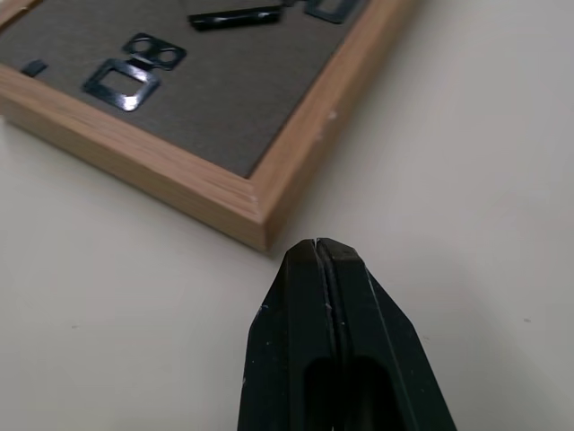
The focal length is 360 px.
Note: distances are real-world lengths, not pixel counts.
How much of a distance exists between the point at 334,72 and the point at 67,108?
8.4 centimetres

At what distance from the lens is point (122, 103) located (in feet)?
0.356

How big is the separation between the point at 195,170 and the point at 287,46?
0.185ft

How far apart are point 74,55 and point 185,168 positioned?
0.202 ft

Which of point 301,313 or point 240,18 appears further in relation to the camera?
point 240,18

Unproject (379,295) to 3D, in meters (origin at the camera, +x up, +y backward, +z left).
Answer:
(-0.016, -0.069, -0.019)

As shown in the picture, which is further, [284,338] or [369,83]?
[369,83]

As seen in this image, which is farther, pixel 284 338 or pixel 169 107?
pixel 169 107

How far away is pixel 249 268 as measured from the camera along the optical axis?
105 millimetres

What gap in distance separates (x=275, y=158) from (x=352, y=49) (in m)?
0.050

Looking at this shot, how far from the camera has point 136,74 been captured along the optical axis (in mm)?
115

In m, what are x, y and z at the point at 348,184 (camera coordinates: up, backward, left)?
(0.010, -0.119, -0.022)

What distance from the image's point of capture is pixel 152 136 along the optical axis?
4.06 inches

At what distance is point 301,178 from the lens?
0.349 feet

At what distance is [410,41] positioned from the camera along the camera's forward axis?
0.149m

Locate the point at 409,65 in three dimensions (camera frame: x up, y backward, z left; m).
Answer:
(0.061, -0.143, -0.052)

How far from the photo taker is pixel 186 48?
12.0cm

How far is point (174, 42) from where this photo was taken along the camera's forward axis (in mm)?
121

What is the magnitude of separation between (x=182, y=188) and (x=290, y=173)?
0.098 ft

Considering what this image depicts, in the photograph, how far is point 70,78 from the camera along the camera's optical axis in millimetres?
112

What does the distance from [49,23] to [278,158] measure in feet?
0.324
